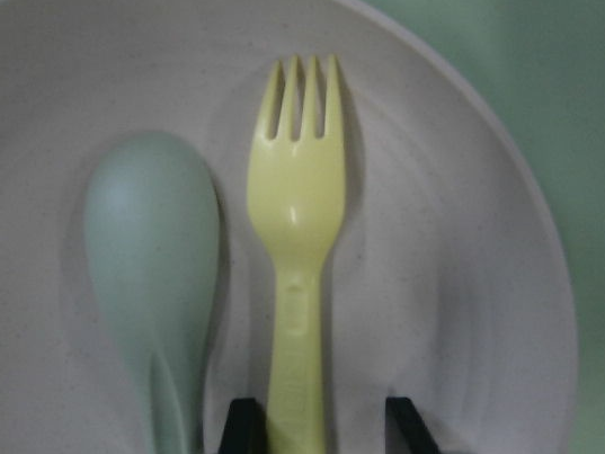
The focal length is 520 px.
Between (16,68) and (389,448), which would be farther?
(389,448)

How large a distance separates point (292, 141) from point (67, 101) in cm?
6.3

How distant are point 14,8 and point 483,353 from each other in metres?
0.151

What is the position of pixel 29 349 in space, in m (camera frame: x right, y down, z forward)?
(-0.079, 0.036, 0.148)

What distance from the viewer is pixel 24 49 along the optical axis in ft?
0.422

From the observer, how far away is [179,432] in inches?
5.68

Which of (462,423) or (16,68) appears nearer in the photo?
(16,68)

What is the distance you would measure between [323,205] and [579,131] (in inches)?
3.20

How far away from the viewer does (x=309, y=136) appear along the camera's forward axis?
13.1 centimetres

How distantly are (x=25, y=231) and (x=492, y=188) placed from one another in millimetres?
129

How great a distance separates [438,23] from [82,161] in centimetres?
10.8

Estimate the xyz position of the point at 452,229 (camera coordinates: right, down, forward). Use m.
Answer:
(0.042, 0.001, 0.150)

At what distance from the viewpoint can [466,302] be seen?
15.2 cm

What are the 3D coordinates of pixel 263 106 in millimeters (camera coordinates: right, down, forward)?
(-10, -31, 135)

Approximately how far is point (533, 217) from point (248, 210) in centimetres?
7.2

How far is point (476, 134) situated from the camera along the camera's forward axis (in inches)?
5.12

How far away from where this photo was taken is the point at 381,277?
0.152m

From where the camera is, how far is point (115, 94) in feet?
0.464

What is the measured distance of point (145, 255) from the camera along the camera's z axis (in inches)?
5.43

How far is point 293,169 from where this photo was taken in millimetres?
130
